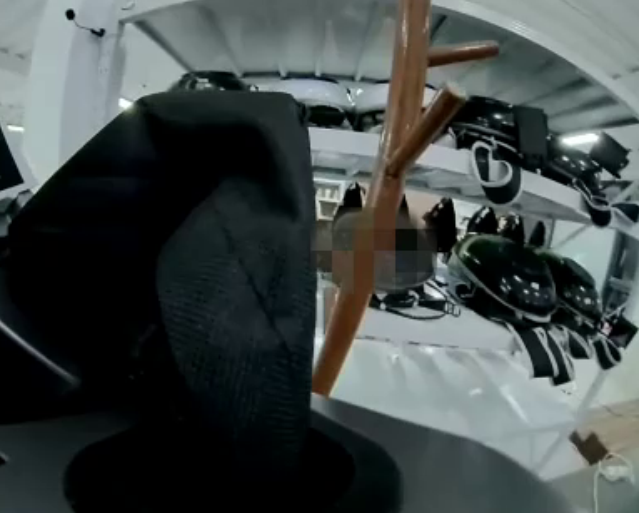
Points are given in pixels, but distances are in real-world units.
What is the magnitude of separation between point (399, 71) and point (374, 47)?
0.84 metres

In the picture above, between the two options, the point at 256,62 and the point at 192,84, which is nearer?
the point at 192,84

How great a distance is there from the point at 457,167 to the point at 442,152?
4.9cm

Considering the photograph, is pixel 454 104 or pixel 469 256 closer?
pixel 454 104

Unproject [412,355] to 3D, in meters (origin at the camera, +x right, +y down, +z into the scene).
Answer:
(0.488, 0.485, 1.258)

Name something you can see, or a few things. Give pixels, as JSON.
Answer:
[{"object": "mesh-padded strap", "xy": [237, 325]}]

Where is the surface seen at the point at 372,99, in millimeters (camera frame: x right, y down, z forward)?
(161, -416, 642)

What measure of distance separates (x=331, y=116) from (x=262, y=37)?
47.7 centimetres

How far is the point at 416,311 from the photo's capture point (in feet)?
2.36

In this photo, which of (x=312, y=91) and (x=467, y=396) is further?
(x=467, y=396)

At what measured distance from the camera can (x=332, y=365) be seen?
0.28 m

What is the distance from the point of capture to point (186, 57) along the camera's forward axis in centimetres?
80.3

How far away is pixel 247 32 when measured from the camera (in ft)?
2.25

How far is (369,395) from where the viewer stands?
3.050 feet

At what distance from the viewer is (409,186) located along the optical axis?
1.17 meters

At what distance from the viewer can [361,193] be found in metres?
1.20

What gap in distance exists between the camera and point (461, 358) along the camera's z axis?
1.27 metres

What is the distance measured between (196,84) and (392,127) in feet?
2.01
